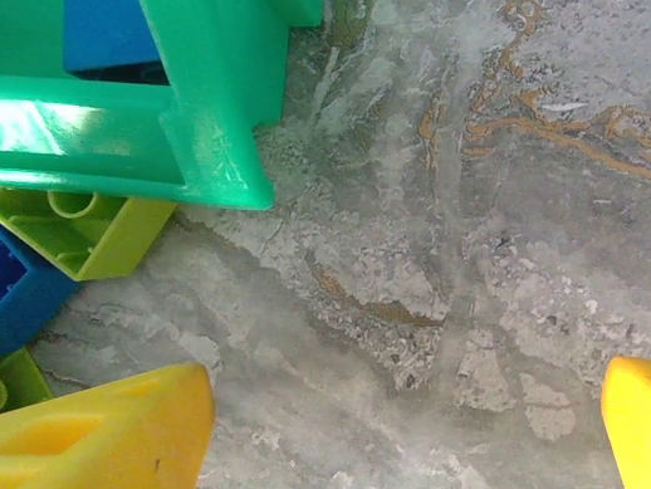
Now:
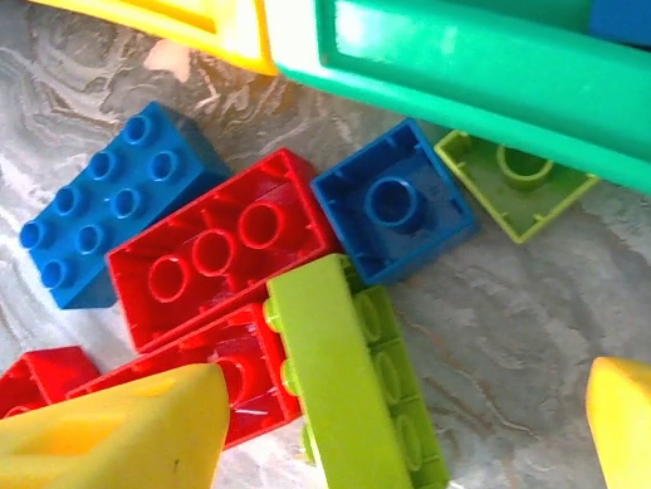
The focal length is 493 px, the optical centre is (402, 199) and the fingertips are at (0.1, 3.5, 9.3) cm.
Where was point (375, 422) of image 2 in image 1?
out of view
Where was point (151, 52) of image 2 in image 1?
out of view
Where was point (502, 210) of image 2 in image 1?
[57, 253]
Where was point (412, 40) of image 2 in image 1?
out of view
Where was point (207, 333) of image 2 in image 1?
out of view
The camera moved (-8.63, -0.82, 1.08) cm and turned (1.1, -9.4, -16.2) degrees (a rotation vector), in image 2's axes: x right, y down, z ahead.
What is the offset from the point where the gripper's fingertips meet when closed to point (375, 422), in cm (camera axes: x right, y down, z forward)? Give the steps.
Same point in image 1: out of view, so can't triangulate
Depth by eye ≈ 10.7 cm
Right of the camera = (x - centre x) * depth / focal length = (375 - 402) * 10.7 / 493 = -0.6 cm
Down from the camera = (y - centre y) * depth / focal length = (422 - 199) * 10.7 / 493 = 4.8 cm
From the fingertips = (right, down, depth) - fingertips = (-0.6, 4.8, 10.7) - (0.1, 3.5, 9.3) = (-0.7, 1.3, 1.4) cm
Would the fingertips close on that exact spot? maybe
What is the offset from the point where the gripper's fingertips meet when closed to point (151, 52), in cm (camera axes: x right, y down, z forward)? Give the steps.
Same point in image 1: out of view, so can't triangulate
Depth by eye ≈ 18.2 cm
Right of the camera ≈ -9.4 cm
Down from the camera ≈ -5.5 cm
From the fingertips = (right, down, depth) - fingertips = (-9.4, -5.5, 18.2) - (0.1, 3.5, 9.3) = (-9.5, -9.0, 8.9) cm
Would the fingertips close on that exact spot? no
